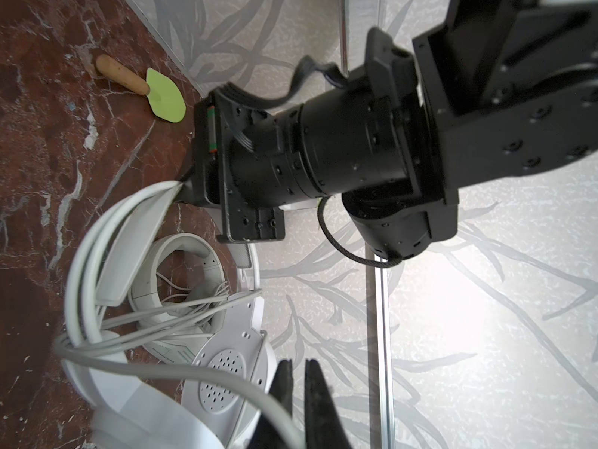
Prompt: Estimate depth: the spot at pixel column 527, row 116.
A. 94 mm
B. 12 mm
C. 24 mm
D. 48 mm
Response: A

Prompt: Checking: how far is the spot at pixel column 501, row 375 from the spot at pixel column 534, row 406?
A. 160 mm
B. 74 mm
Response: B

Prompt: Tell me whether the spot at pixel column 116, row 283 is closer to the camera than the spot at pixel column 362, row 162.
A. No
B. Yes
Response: A

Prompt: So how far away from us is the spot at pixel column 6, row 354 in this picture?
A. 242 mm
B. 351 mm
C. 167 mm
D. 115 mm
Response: A

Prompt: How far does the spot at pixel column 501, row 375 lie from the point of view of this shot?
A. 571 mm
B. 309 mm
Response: A

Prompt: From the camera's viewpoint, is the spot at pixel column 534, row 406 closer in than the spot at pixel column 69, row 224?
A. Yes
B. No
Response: B

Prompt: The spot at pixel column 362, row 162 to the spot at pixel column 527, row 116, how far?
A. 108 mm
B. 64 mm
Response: B

